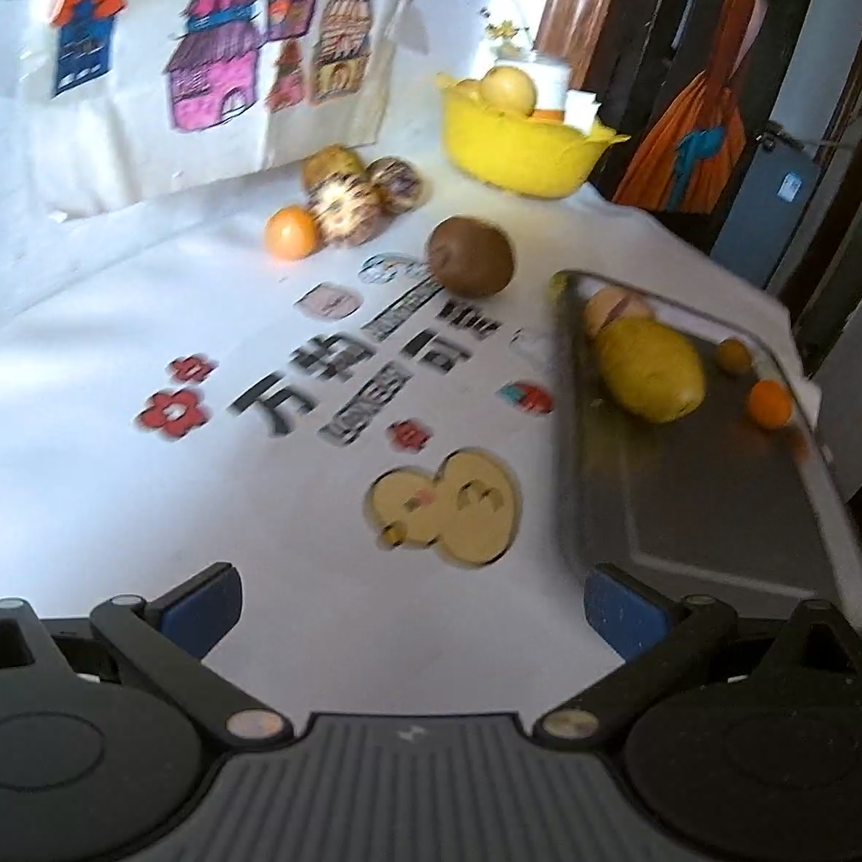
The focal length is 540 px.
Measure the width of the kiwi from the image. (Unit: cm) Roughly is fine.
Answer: 6 cm
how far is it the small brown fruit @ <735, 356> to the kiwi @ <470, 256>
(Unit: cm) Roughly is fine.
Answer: 21 cm
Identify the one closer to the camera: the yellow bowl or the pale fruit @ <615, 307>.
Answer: The pale fruit
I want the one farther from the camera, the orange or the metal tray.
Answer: The orange
